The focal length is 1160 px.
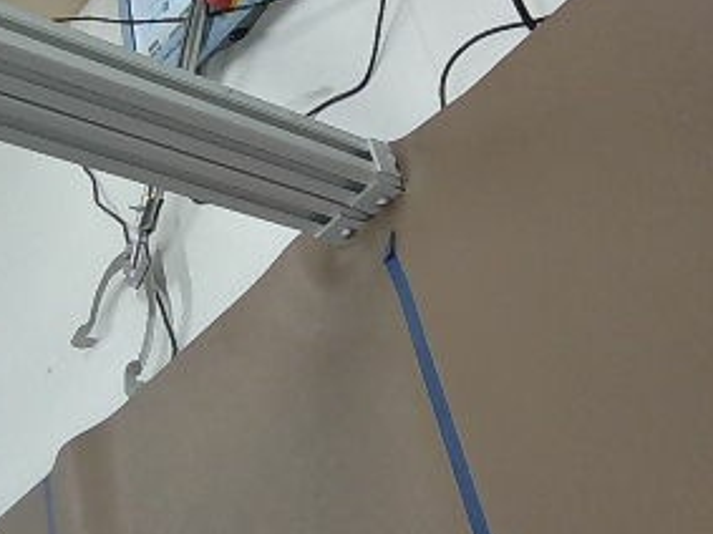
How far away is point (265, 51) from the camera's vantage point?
102.0 cm

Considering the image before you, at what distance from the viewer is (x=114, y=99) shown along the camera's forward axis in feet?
1.836

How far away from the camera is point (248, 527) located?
734 millimetres

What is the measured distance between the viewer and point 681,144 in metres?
0.550

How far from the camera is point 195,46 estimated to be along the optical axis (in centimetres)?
102.9

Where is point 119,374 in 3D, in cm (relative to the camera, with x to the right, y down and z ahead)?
(-21.9, 9.8, 108.6)

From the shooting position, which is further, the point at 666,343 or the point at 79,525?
the point at 79,525

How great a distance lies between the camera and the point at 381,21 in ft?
2.969

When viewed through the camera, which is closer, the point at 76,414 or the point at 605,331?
the point at 605,331

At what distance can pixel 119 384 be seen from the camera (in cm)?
108.3

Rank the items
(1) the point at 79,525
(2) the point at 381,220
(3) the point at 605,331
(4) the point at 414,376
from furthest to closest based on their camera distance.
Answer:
(1) the point at 79,525
(2) the point at 381,220
(4) the point at 414,376
(3) the point at 605,331

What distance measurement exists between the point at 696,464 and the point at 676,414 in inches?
0.93

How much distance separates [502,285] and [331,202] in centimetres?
11.8

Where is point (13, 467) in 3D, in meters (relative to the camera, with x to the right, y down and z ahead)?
(-0.347, 0.202, 1.200)

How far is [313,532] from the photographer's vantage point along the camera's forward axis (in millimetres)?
688

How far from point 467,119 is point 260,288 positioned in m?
0.195

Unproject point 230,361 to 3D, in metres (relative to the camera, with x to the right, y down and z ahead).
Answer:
(-0.084, 0.062, 0.781)

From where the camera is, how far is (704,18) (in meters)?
0.554

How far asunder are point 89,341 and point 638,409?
0.705 metres

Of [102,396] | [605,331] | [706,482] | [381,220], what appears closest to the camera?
[706,482]

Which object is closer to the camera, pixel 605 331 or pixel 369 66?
pixel 605 331

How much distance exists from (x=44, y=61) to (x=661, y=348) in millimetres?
312

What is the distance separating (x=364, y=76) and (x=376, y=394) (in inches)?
12.79
